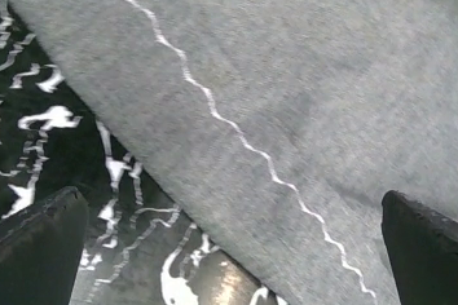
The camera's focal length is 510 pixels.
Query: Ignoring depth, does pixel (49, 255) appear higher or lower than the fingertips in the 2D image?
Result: lower
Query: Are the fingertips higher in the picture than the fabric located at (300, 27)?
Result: no
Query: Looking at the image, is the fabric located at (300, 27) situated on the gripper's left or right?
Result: right
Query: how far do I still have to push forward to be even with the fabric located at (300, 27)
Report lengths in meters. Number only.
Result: 0.146
